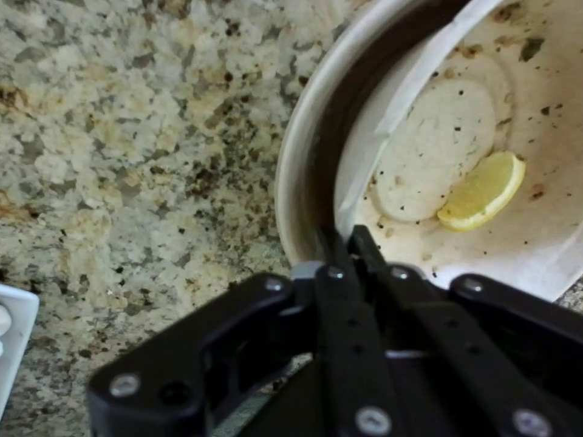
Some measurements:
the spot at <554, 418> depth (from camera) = 2.8 in.
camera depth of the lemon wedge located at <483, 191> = 10.6 in.
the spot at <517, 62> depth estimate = 9.6 in.
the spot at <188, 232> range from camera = 11.1 in.
